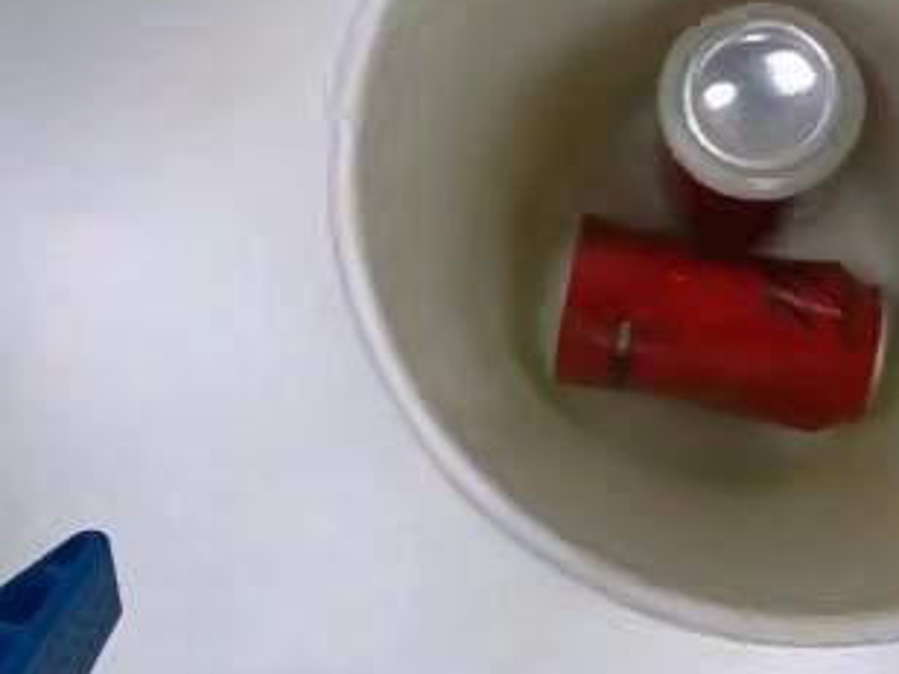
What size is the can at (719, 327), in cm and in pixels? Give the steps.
True span ≈ 11.7 cm
Edges: (562, 296), (883, 360)
Span in the image = √((883 − 562)² + (360 − 296)²) = 327 px
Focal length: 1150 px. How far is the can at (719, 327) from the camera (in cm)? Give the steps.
Depth = focal length × true span / span in the image = 1150 × 11.7 / 327 = 41.1 cm
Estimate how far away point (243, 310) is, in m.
0.505
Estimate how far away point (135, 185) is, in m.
0.518
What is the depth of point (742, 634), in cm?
22.9
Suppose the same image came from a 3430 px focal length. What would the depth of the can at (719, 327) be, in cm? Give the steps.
Depth = focal length × true span / span in the image = 3430 × 11.7 / 327 = 122.7 cm
